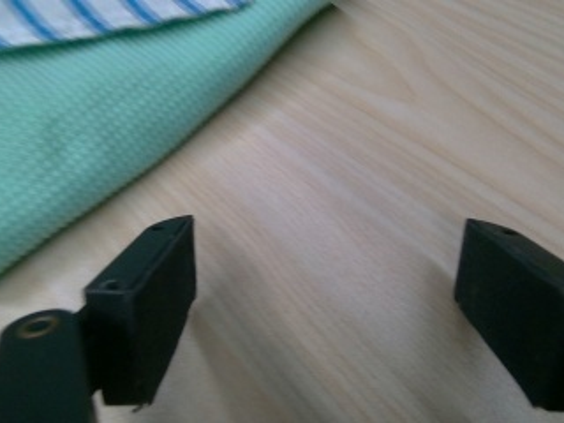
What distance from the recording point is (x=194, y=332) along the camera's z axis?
10.6 cm

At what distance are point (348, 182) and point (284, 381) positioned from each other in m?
0.063

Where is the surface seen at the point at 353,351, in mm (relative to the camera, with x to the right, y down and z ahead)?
(19, 37, 102)

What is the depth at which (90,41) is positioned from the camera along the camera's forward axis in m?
0.124

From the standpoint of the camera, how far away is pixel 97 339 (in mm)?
63

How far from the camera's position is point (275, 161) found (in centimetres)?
13.0

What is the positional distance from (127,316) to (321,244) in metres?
0.066

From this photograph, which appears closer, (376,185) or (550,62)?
(376,185)

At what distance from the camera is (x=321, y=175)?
127mm

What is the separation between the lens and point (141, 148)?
0.399 ft

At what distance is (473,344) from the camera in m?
0.101

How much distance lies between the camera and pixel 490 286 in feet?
0.256

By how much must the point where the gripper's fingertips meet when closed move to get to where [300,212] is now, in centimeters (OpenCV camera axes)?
(-0.5, -0.8, 0.9)

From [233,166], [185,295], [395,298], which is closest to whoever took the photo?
[185,295]

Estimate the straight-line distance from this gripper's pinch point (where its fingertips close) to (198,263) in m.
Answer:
0.037

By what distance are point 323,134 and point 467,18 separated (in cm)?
8.7

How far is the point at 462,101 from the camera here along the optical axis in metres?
0.139

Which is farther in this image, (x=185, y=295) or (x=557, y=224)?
(x=557, y=224)

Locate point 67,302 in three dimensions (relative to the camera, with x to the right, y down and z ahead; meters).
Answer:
(-0.062, 0.026, 0.111)

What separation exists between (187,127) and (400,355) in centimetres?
9.6

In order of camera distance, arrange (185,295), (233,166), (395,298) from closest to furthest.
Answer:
(185,295) → (395,298) → (233,166)

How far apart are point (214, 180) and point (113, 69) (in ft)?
0.149

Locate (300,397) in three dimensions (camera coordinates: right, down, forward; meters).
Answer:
(0.005, 0.048, 0.097)

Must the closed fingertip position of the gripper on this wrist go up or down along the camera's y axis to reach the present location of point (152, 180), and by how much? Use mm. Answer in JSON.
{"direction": "up", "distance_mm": 19}

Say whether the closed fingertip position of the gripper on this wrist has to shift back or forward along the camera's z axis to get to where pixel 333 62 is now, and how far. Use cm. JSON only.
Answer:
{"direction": "forward", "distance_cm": 3.8}

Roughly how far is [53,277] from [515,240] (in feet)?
0.404
